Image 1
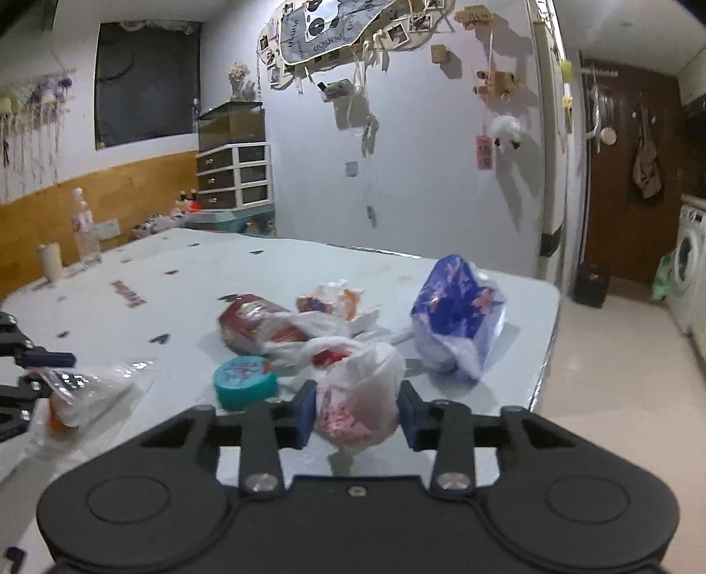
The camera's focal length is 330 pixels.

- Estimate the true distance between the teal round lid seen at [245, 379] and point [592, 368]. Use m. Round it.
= 1.69
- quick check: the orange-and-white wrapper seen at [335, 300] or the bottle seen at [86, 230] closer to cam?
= orange-and-white wrapper
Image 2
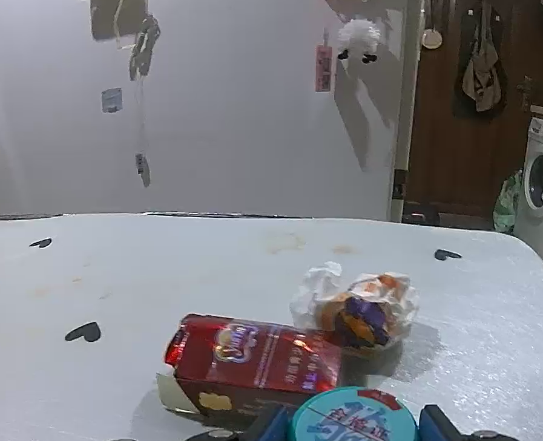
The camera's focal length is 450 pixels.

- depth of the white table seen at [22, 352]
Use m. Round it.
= 0.26
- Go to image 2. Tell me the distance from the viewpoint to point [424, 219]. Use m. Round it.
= 2.38
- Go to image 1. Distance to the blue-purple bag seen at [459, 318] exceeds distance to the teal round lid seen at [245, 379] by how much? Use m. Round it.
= 0.03
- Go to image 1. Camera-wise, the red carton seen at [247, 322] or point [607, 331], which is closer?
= red carton seen at [247, 322]
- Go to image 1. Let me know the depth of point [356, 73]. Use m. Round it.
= 0.96
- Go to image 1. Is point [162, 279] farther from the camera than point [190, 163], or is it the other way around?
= point [190, 163]
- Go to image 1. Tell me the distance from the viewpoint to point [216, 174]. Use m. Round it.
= 1.29
